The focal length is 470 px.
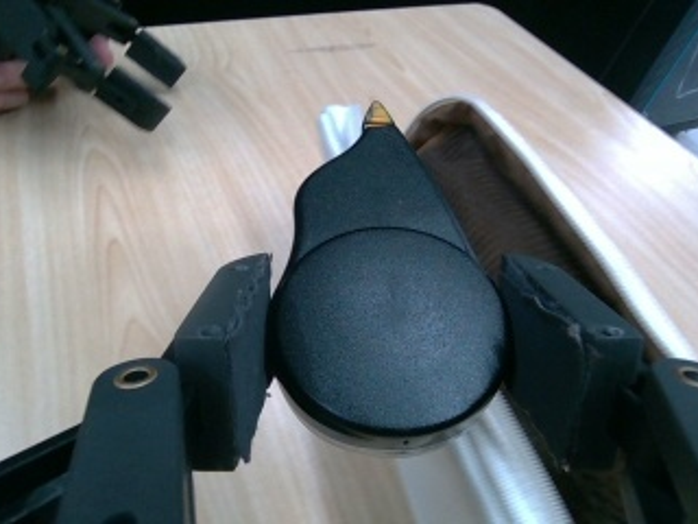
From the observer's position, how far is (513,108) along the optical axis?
0.428m

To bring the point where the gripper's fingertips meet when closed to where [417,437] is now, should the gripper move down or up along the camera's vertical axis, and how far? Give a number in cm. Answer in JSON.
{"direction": "down", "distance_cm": 1.9}

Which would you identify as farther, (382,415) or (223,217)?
(223,217)

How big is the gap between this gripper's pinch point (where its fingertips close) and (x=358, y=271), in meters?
0.025

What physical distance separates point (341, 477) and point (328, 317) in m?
0.149

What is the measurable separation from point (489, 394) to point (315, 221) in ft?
0.153

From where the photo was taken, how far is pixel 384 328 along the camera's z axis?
82 millimetres

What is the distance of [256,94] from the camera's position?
389 mm

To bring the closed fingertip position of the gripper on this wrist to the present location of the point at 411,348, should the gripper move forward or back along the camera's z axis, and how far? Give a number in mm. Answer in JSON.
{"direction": "back", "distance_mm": 32}

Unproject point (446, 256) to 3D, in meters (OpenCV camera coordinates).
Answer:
(0.018, -0.001, 0.090)

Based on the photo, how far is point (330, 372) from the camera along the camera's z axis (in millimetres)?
78

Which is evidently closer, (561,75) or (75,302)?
(75,302)

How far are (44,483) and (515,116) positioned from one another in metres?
0.434

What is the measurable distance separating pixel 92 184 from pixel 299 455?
21.7 centimetres

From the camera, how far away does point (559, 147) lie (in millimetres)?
396

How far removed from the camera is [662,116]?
4.999 feet

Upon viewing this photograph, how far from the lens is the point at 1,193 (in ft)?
0.942

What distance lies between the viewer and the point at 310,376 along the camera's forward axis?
0.077 m

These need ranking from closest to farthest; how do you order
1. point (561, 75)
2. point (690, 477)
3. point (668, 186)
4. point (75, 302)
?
point (690, 477), point (75, 302), point (668, 186), point (561, 75)

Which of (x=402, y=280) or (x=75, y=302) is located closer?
(x=402, y=280)

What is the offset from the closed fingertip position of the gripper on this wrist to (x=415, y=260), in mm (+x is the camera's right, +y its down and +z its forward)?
(5, -9, -22)

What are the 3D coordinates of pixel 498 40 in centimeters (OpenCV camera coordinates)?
(16.3, -24.2, 51.7)

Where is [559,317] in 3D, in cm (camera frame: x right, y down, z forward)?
(3.2, 0.9, 7.3)

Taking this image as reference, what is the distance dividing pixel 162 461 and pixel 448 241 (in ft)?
0.208

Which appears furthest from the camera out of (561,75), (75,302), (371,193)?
(561,75)

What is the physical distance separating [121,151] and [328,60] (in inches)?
8.39

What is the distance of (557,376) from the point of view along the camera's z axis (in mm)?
73
